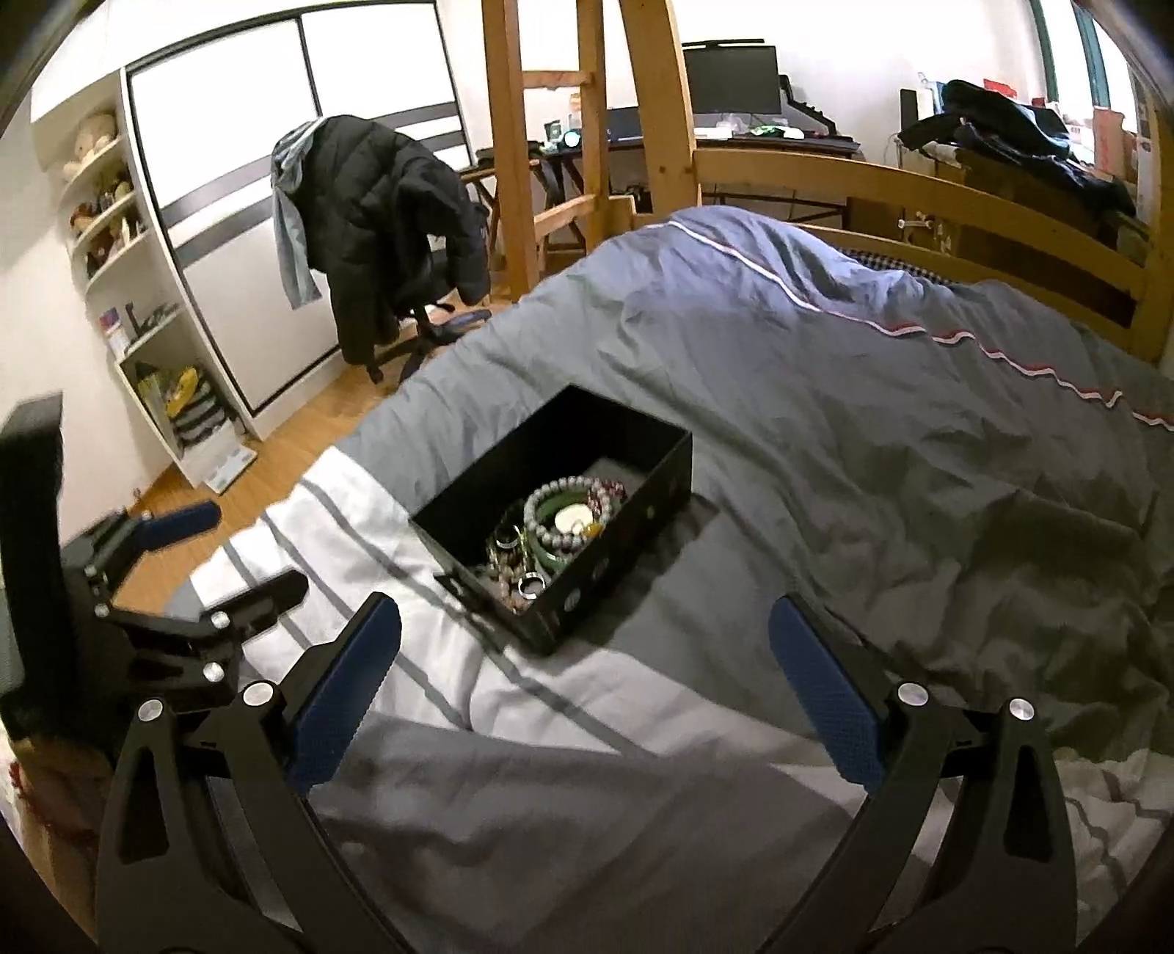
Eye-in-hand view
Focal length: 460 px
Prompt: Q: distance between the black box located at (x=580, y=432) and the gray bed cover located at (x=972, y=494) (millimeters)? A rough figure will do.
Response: ~338 millimetres

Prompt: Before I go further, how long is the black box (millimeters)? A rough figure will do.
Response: ~187 millimetres

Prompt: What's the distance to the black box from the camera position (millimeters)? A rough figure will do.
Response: ~393 millimetres

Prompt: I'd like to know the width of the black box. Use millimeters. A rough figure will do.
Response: ~133 millimetres

